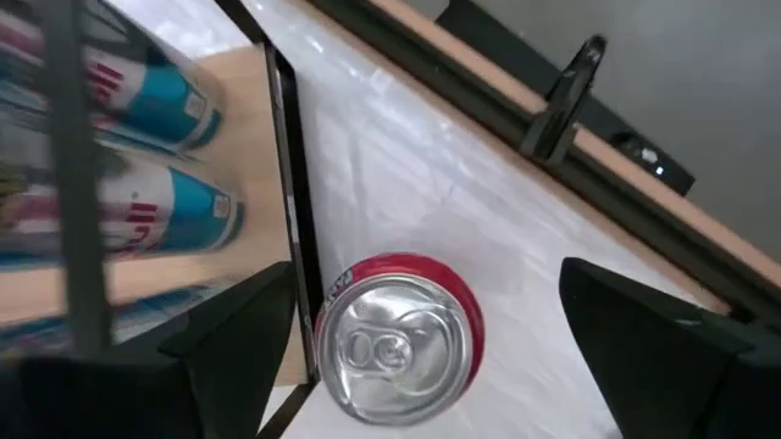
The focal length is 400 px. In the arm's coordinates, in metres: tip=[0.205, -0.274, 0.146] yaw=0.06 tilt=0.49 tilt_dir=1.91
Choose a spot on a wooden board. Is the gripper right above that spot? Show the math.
Wooden board: pixel (239, 153)
Going straight down, the gripper lands at: (433, 280)
Offset right in the image ≈ -0.115 m
Offset up in the image ≈ 0.070 m
Image right, in the arm's axes = (cos(yaw), sin(yaw)) = (cos(0.06), sin(0.06)) = (0.998, 0.060)
Image up, in the arm's axes = (-sin(yaw), cos(yaw)) = (-0.060, 0.998)
Move = offset right * image right + offset up * image up = -0.115 * (0.998, 0.060) + 0.070 * (-0.060, 0.998) = (-0.119, 0.063) m
New position = tip + move = (0.205, -0.274) + (-0.119, 0.063) = (0.086, -0.211) m
Distance to move = sqrt((-0.119)^2 + 0.063^2) = 0.135 m
Lined up (within 0.02 m)? 0.135 >= 0.02, so no
